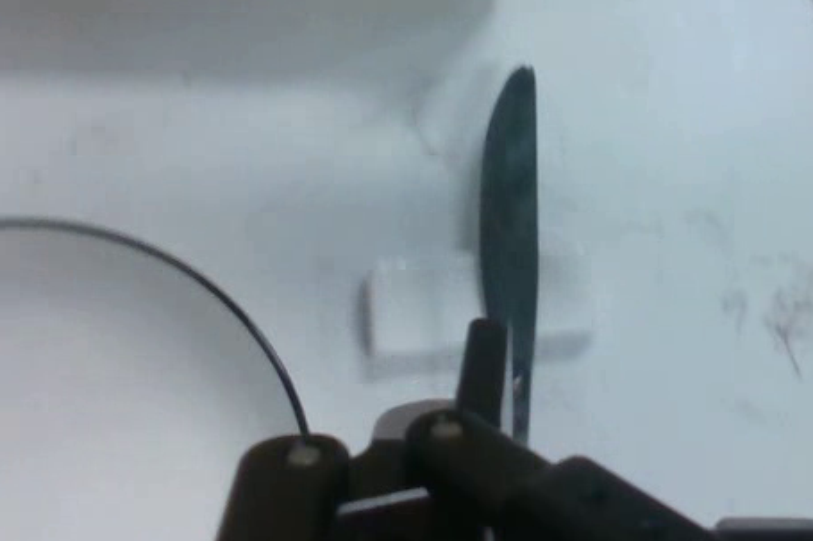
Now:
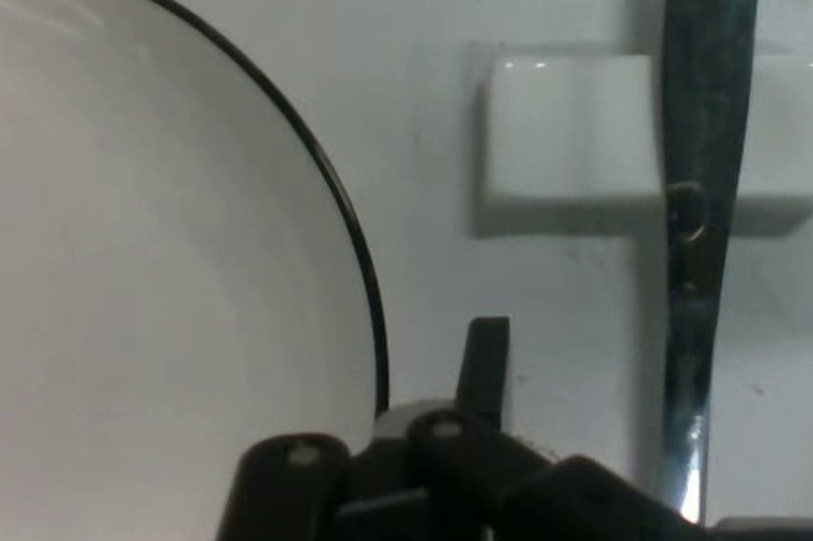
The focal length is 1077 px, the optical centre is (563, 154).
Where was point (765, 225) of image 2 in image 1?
[556, 355]
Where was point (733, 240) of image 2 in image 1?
[536, 366]
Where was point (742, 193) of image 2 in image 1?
[539, 333]
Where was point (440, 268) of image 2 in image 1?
[345, 408]
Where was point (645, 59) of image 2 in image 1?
[471, 256]
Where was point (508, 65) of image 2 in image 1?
[382, 266]
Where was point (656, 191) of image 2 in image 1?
hidden
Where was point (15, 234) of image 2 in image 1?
[47, 417]
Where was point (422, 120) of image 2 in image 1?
[326, 309]
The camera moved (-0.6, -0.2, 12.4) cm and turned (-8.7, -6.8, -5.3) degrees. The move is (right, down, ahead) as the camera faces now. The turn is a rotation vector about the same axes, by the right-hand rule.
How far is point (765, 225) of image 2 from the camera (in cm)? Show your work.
In image 1: (556, 355)
Lens distortion: small
Without the rotation = (556, 355) rotated by (8.7, 6.8, 5.3) degrees = (673, 194)
Shift in x = 673 - 765 = -92 px
Pixels from centre = 673 - 563 = 110 px
Depth = (focal length * move right - pixels from centre * move ahead) / shift = (1077 * (-0.6) - 110 * 12.4) / (-92) = (-646.2 - 1364) / (-92) = -2010.2 / (-92) = 21.9 cm
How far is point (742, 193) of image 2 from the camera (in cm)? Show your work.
In image 1: (539, 333)
Lens distortion: small
Without the rotation = (539, 333) rotated by (8.7, 6.8, 5.3) degrees = (658, 171)
Shift in x = 658 - 742 = -84 px
Pixels from centre = 658 - 563 = 95 px
Depth = (focal length * move right - pixels from centre * move ahead) / shift = (1077 * (-0.6) - 95 * 12.4) / (-84) = (-646.2 - 1178) / (-84) = -1824.2 / (-84) = 21.7 cm
